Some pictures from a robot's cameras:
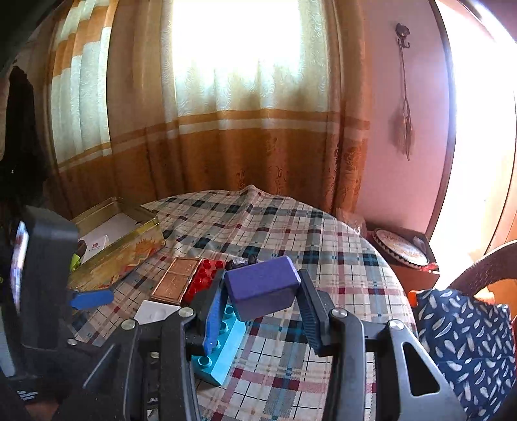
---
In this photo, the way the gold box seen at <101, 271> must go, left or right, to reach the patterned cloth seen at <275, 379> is right.
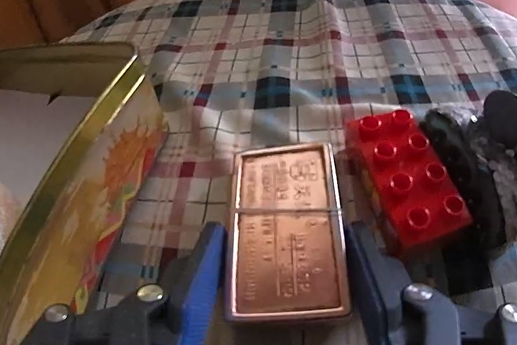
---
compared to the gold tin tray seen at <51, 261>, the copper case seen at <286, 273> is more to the right in this shot.
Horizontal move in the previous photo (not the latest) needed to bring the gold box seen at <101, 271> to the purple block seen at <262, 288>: right.
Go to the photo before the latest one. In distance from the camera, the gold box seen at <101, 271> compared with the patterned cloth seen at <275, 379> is farther.
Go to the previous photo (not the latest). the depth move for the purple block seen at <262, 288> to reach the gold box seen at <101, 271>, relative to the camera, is farther
